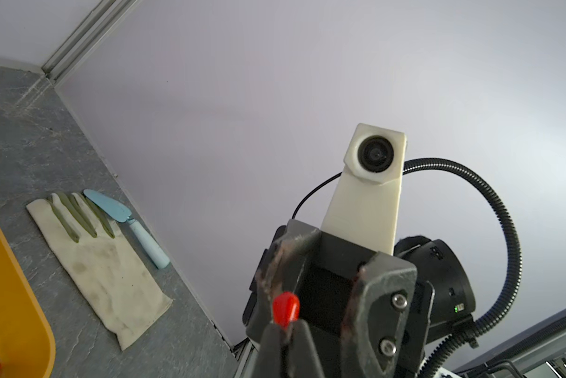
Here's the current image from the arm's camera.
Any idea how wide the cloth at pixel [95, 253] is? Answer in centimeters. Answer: The cloth at pixel [95, 253]: about 11.5 centimeters.
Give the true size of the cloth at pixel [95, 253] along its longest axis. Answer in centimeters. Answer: It's about 25.3 centimeters long.
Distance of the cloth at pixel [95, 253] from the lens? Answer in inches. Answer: Estimated at 19.8 inches.
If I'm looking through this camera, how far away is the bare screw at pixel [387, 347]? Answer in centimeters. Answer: Maybe 13.0 centimeters.
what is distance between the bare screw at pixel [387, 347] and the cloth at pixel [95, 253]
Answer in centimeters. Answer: Looks like 50.8 centimeters.
